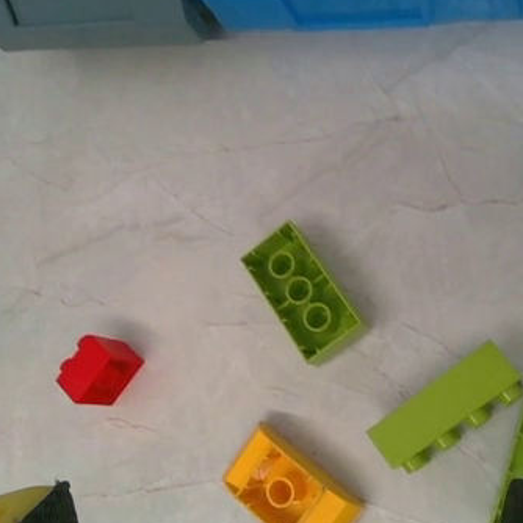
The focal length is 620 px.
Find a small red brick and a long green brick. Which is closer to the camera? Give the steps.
Small red brick: pixel (97, 370), depth ≈ 31.2 cm
Long green brick: pixel (442, 404), depth ≈ 24.7 cm
Compare the depths: 24.7 < 31.2
Closer to the camera: long green brick
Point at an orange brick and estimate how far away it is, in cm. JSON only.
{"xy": [290, 492], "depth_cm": 28.0}
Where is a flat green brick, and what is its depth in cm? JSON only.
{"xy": [302, 290], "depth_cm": 29.9}
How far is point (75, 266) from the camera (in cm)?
37.2
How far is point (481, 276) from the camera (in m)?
0.282
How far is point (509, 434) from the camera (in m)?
0.264
